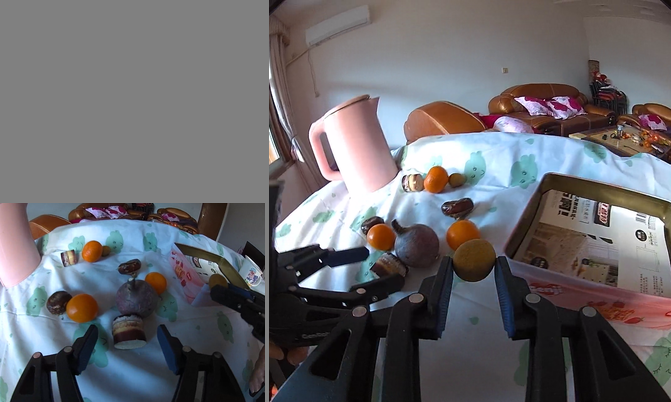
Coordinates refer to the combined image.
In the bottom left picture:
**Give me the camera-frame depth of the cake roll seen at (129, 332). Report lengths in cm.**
10.3 centimetres

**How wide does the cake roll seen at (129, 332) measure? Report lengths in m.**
0.031 metres

